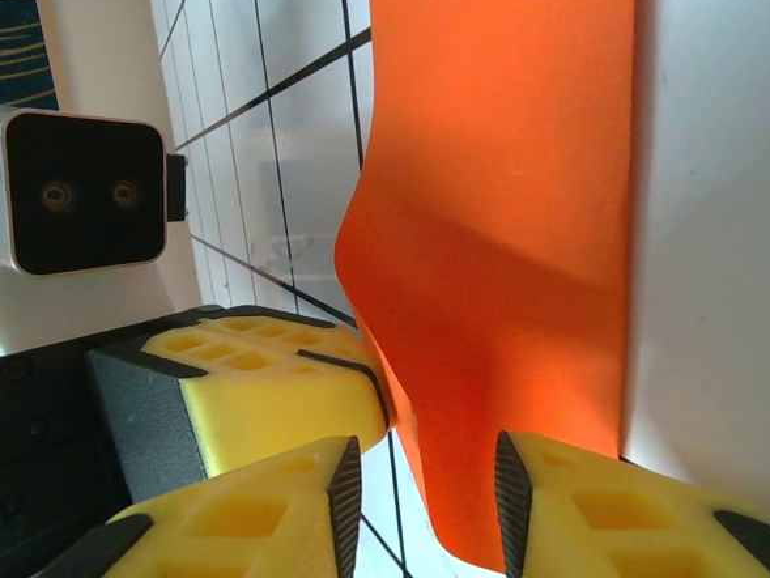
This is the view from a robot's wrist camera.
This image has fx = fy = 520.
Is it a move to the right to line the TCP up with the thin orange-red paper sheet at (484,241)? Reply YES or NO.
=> YES
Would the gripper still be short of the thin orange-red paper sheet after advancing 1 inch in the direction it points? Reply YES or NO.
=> YES
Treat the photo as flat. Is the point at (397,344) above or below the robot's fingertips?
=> above
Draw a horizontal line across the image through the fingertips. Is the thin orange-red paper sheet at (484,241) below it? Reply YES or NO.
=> NO
